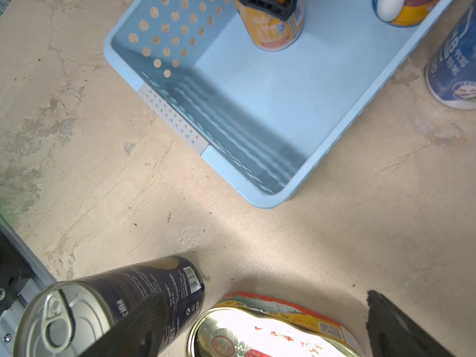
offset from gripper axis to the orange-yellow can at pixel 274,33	7 millimeters right; 125 millimeters up.
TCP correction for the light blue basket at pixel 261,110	6 millimeters left; 53 millimeters up.
